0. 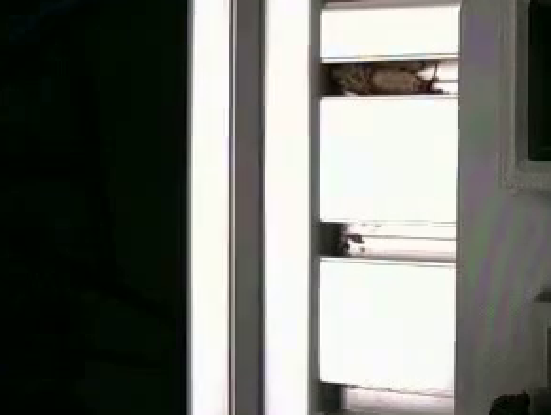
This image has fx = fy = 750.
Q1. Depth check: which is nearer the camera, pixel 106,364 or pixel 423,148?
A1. Pixel 423,148

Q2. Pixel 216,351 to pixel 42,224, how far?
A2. ~1033 millimetres

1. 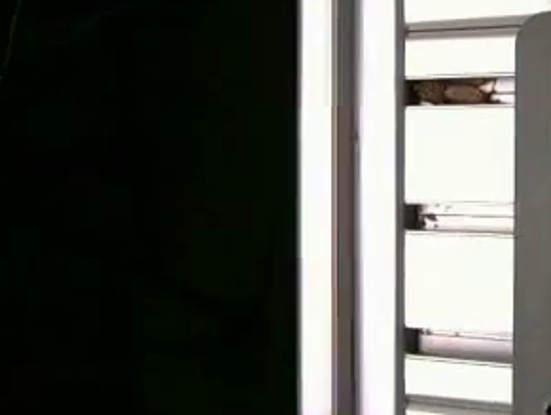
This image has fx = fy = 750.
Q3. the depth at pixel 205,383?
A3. ~1156 millimetres

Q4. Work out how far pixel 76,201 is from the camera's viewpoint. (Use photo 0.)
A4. ~1117 millimetres

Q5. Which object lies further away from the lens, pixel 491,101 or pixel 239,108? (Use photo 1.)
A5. Pixel 239,108

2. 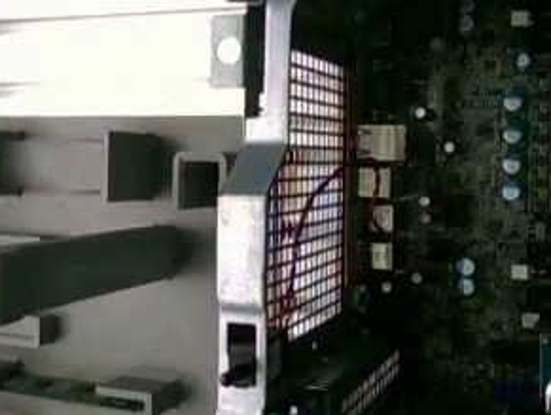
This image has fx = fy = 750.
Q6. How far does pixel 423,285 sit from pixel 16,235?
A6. ~236 millimetres

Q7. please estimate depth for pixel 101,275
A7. ~352 millimetres

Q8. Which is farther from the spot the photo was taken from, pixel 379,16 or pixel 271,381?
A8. Pixel 379,16

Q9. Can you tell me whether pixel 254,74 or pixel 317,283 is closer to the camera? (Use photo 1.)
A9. Pixel 317,283

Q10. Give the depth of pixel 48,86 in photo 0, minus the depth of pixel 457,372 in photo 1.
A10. 919 millimetres

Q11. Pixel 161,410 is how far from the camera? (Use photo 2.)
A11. ~400 millimetres

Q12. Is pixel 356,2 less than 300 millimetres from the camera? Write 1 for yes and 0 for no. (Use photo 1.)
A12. 1

